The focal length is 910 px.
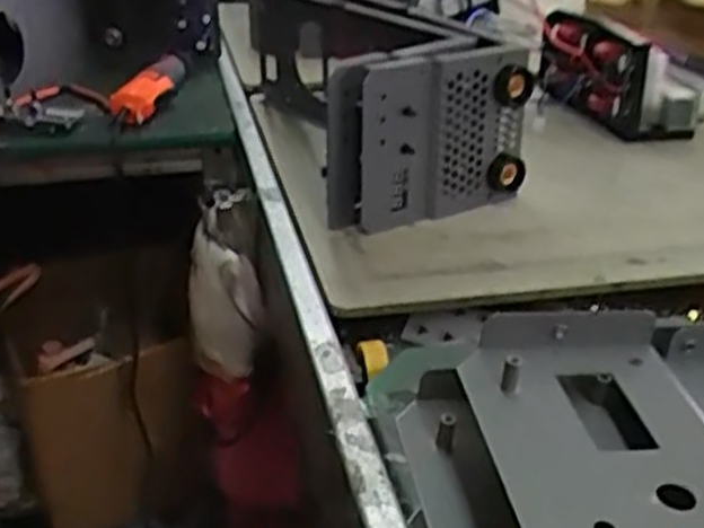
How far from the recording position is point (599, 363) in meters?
0.30

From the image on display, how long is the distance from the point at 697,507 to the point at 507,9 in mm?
1758

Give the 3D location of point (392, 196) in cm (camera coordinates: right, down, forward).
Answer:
(3.8, -6.4, 86.1)

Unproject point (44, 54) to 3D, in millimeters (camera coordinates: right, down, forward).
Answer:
(-415, -283, 1247)

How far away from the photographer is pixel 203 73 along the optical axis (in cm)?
138.9

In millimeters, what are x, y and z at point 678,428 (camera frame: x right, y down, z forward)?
(102, 51, 279)

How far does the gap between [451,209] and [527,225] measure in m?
0.08

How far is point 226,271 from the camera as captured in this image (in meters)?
0.93

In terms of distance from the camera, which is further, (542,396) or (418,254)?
(418,254)

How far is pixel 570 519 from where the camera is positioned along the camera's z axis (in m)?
0.24

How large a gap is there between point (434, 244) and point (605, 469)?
1.844 feet

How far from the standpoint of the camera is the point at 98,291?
1.64 metres

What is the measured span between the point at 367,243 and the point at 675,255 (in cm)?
27.4

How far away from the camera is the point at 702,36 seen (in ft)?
4.13

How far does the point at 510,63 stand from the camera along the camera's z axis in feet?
2.84

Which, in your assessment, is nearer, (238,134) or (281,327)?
(281,327)

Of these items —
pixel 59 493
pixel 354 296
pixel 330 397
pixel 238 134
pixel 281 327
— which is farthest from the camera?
pixel 59 493

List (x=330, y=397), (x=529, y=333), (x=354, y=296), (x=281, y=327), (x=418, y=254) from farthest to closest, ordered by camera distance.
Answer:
(x=281, y=327), (x=418, y=254), (x=354, y=296), (x=330, y=397), (x=529, y=333)

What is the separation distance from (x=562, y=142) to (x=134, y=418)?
0.69 metres

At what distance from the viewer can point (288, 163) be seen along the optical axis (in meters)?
1.03

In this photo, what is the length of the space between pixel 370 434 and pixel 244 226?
0.43 metres

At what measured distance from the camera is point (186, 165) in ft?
3.80
